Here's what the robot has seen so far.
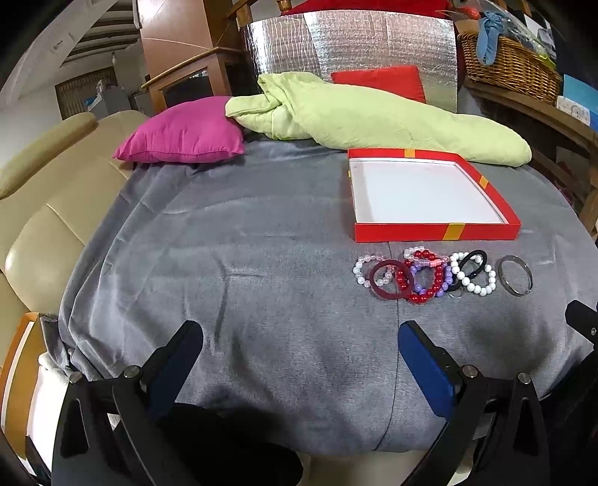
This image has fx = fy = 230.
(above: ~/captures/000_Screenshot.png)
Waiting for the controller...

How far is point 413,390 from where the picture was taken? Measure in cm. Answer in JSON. {"answer_cm": 16.0}
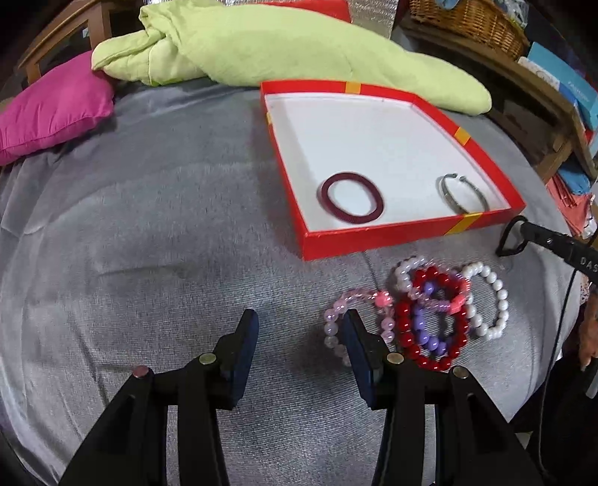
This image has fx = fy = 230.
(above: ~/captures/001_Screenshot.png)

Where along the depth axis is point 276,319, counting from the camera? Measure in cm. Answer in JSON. {"answer_cm": 12.9}
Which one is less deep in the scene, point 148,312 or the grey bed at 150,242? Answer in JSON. {"answer": "point 148,312"}
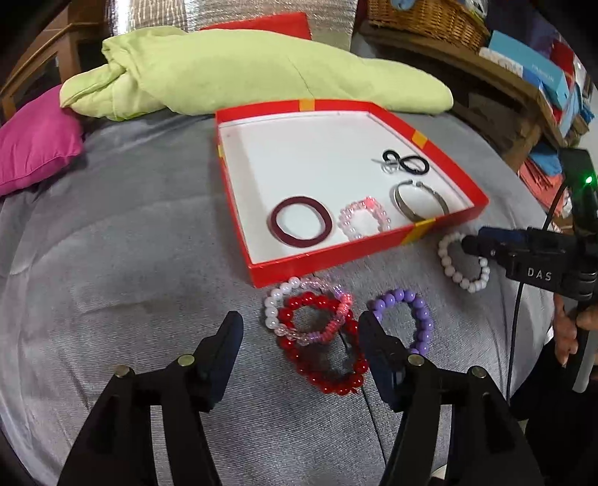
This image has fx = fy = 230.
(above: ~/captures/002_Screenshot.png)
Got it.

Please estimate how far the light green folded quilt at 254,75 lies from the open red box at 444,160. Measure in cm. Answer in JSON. {"answer_cm": 31.6}
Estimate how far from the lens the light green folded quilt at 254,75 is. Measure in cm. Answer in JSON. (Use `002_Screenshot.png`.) {"answer_cm": 28.4}
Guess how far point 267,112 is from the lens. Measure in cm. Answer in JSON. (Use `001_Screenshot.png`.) {"answer_cm": 19.2}
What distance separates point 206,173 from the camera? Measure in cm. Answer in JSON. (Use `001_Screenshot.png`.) {"answer_cm": 18.9}
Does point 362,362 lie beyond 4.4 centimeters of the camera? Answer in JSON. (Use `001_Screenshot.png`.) {"answer": true}
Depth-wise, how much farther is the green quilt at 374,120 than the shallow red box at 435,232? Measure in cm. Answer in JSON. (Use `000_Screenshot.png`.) {"answer_cm": 19.3}
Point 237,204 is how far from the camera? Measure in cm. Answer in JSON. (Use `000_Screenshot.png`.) {"answer_cm": 40.8}
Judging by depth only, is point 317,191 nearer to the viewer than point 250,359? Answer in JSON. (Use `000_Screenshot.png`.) {"answer": false}
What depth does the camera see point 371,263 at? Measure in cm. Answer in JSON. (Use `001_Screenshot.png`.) {"answer_cm": 14.9}
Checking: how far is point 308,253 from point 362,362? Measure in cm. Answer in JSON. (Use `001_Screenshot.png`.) {"answer_cm": 7.7}
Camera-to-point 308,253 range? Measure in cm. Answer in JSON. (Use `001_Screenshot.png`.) {"answer_cm": 14.0}
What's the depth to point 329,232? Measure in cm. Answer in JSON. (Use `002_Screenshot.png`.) {"answer_cm": 17.9}
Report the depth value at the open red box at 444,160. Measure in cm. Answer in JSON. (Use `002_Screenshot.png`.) {"answer_cm": 23.7}
